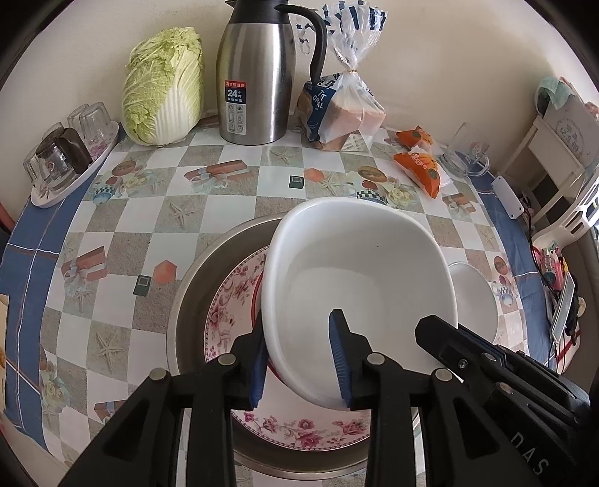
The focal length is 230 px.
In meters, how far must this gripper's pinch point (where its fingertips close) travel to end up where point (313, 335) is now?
0.017

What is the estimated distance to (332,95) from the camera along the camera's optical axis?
269mm

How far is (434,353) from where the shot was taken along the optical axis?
9.4 cm

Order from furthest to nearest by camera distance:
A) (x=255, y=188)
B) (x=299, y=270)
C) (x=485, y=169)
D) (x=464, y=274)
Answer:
(x=485, y=169) → (x=255, y=188) → (x=464, y=274) → (x=299, y=270)

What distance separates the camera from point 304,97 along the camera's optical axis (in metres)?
0.315

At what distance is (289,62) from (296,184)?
0.196m

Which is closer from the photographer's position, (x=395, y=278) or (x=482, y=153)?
(x=395, y=278)

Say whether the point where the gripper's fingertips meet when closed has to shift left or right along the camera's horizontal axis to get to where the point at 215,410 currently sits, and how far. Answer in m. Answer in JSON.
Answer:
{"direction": "left", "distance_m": 0.024}

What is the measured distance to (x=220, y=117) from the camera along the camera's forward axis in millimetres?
313

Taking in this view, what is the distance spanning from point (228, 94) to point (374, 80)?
0.990 feet

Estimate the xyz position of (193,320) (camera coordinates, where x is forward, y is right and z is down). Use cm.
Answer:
(15.4, -7.8, 4.7)

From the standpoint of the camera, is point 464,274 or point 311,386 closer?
point 311,386

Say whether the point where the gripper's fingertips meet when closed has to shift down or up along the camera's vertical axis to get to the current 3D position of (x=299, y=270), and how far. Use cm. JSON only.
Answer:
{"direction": "up", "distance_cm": 2.6}

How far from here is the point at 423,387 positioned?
6.2 centimetres

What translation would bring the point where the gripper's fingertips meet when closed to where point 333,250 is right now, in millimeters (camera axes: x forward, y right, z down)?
(15, 22, -39)

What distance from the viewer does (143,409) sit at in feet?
0.157

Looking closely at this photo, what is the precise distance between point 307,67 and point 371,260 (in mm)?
406

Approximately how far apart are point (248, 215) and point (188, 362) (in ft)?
0.608

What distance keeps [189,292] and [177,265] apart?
0.086 meters

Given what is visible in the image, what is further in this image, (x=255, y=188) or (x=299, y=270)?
(x=255, y=188)

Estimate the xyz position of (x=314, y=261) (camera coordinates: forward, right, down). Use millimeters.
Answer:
(149, 10, 3)

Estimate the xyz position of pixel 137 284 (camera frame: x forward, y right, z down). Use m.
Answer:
(0.210, -0.181, 0.030)

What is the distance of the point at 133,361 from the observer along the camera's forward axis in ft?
0.564

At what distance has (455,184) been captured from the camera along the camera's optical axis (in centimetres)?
38.7

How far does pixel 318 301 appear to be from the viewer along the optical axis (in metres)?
0.145

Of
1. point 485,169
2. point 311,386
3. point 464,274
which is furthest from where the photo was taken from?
point 485,169

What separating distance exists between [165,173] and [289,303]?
292 millimetres
